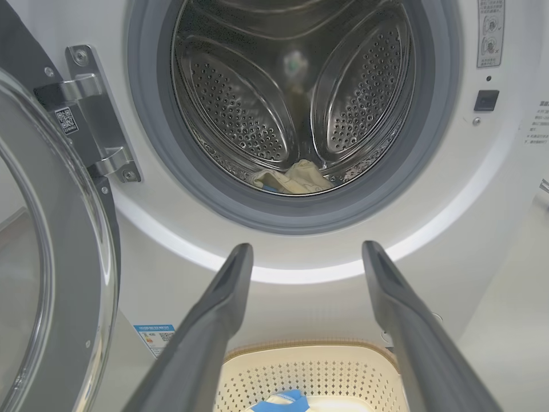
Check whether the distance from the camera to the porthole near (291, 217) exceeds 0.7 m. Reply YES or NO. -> NO
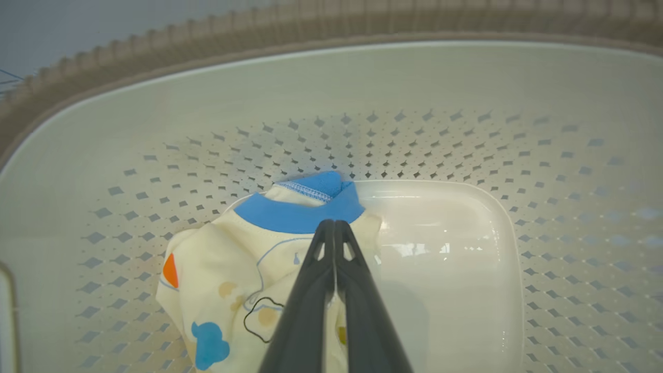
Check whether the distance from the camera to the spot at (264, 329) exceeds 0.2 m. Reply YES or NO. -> NO
